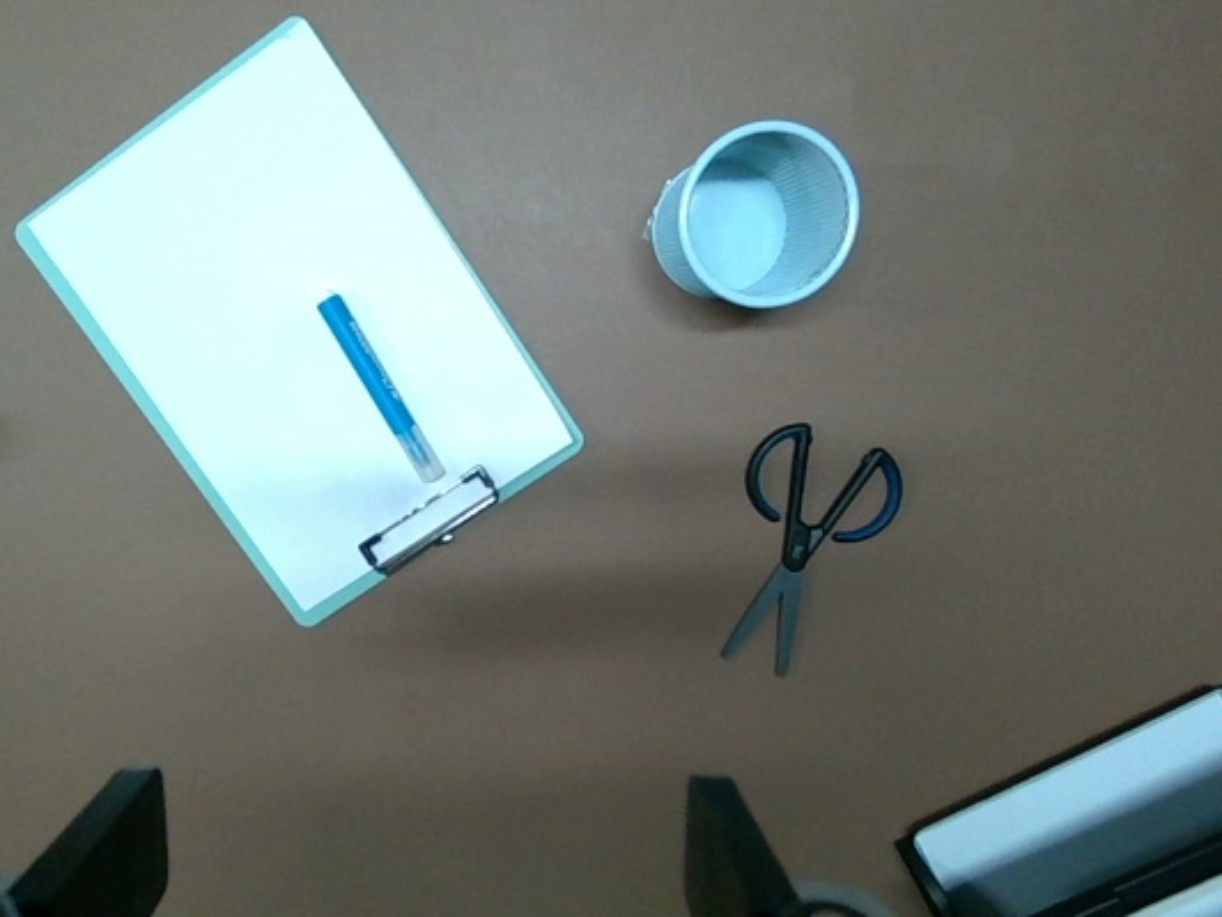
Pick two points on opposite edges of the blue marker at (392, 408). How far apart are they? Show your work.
Physical span ~ 12.8 cm
Edges: (328, 300), (435, 479)
Span in pixels = sqrt((435 - 328)**2 + (479 - 300)**2) = 209 px
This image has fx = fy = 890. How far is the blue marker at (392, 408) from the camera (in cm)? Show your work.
Depth = focal length * physical span / span in pixels = 890 * 12.8 / 209 = 54.5 cm
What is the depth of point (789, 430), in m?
0.55
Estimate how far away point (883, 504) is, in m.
0.56
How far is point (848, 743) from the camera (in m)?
0.59
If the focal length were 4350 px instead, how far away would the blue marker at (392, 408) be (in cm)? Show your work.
Depth = focal length * physical span / span in pixels = 4350 * 12.8 / 209 = 266.4 cm
